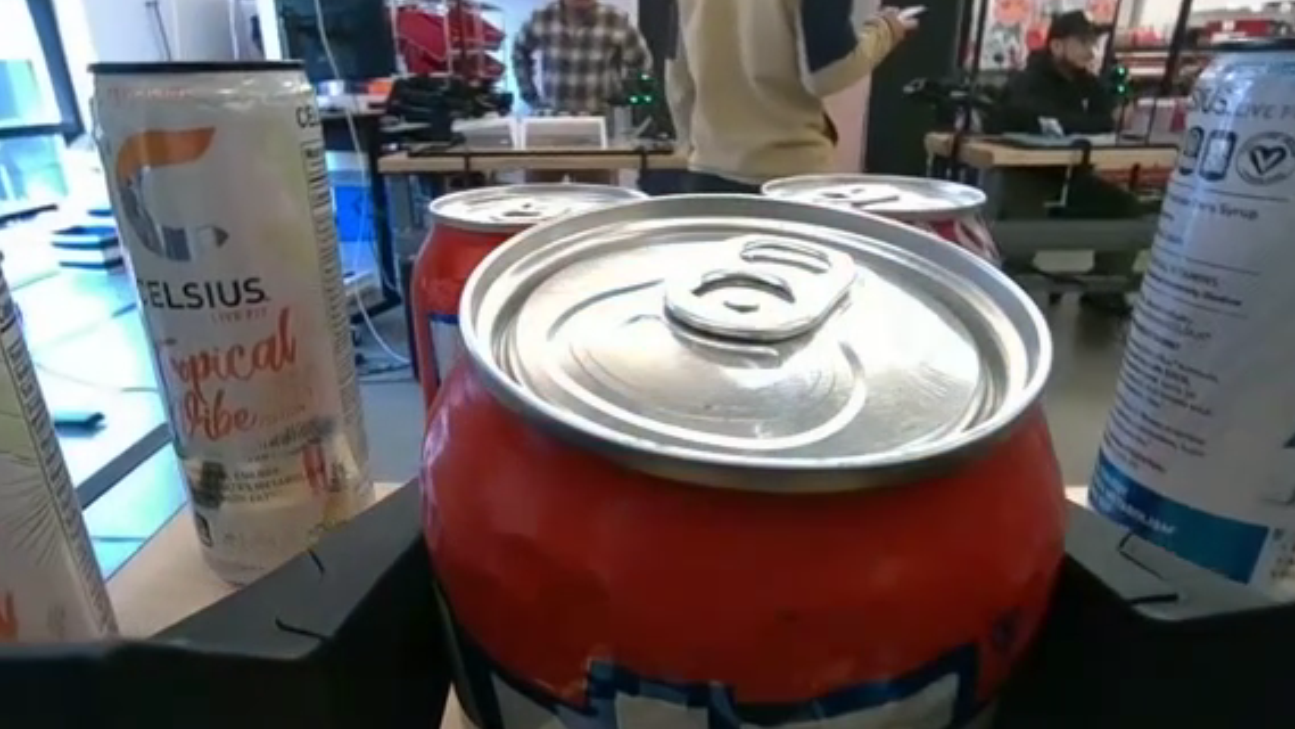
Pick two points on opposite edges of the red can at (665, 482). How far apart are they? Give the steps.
True span ≈ 6.2 cm
Edge pixels: (424, 482), (1061, 482)
Span in the image = 1061 − 424 = 637 px
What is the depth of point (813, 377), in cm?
7.0
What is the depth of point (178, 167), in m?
0.186
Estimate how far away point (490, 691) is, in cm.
7.3
